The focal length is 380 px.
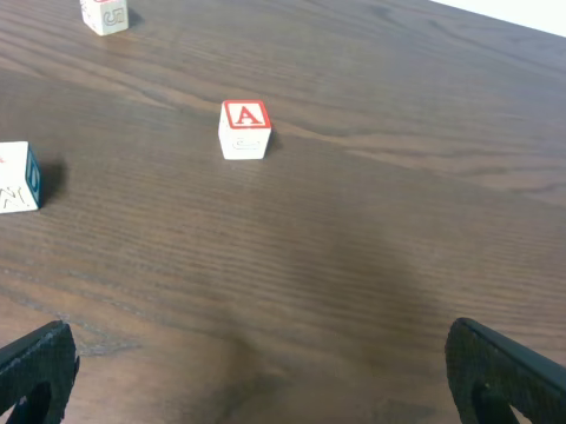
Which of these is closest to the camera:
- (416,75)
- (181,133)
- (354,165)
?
(181,133)

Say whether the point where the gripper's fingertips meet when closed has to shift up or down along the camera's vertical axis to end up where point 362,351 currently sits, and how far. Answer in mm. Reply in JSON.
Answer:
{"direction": "down", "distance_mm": 43}

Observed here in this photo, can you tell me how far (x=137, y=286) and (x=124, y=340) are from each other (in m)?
0.030

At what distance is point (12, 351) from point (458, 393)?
9.8 cm

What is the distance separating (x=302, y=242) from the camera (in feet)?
0.816

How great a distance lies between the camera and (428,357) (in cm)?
22.4

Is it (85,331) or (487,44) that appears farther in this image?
(487,44)

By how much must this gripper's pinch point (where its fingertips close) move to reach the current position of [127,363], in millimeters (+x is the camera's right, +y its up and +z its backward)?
(-69, -40, -87)

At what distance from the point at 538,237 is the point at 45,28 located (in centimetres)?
43.9

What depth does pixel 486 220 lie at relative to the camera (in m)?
0.303

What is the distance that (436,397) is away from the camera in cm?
21.1

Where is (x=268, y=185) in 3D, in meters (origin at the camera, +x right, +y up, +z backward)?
(-0.011, 0.019, -0.270)

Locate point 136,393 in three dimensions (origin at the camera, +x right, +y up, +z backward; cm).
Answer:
(-6.9, -8.6, -17.5)

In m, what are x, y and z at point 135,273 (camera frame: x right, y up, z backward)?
(-0.083, -0.035, -0.209)

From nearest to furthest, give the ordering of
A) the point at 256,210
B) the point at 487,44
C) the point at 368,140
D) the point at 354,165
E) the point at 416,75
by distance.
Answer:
the point at 256,210, the point at 354,165, the point at 368,140, the point at 416,75, the point at 487,44

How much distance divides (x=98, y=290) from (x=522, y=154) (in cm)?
37.1

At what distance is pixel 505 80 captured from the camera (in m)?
0.440

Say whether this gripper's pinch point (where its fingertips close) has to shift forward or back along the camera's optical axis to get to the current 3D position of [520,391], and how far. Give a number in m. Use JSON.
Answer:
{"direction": "back", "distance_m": 0.025}

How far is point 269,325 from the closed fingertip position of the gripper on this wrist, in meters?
0.120

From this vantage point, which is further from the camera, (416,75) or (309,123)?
(416,75)

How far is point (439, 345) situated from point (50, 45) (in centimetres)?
36.6

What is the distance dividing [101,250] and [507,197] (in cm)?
31.0

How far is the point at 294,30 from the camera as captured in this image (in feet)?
1.322

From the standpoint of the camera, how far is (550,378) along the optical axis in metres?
0.067

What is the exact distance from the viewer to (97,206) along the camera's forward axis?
0.744 feet

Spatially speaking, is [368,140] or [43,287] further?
[368,140]

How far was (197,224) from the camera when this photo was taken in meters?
0.237
